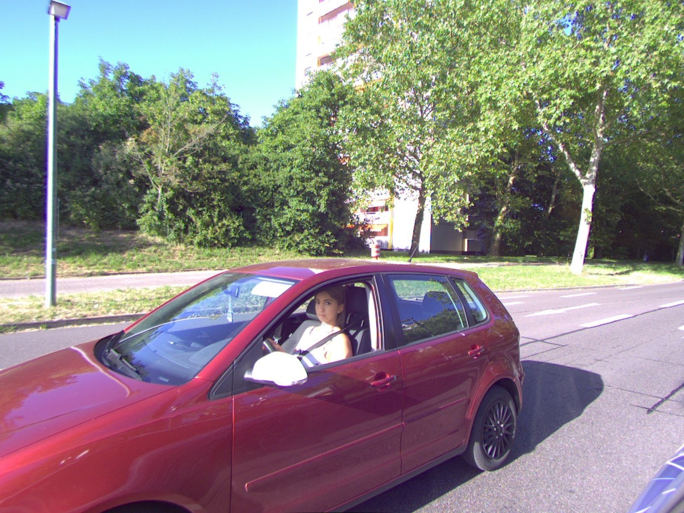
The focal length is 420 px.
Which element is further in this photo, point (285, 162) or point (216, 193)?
point (285, 162)

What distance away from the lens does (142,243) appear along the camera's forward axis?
59.5 feet

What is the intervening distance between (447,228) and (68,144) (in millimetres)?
36650

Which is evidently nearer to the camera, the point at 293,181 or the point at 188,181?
the point at 188,181

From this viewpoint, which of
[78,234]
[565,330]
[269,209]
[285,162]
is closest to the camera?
[565,330]

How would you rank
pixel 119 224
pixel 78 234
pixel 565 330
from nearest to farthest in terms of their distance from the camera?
1. pixel 565 330
2. pixel 78 234
3. pixel 119 224

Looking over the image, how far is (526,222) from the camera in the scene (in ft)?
126

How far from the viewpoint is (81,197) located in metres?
18.2

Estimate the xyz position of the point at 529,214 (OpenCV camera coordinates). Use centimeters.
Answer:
(1797, -388, 4096)

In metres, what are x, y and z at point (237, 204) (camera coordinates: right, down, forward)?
(-5.53, -2.61, 22.24)

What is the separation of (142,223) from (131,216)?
0.80 m

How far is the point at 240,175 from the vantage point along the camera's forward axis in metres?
22.0

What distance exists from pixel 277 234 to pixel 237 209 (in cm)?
451

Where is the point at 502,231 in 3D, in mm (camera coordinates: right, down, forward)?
(13485, -2003, 35784)

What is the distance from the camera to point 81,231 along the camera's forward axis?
1798 centimetres

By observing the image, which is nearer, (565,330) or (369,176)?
(565,330)

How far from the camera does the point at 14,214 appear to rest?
58.7ft

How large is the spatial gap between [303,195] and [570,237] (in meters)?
27.5

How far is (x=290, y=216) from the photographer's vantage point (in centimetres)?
2210

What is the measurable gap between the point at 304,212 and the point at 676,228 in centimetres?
5728

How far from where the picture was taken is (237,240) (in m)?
21.1

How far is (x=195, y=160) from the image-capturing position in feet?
61.4

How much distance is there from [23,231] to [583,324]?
19.8 meters
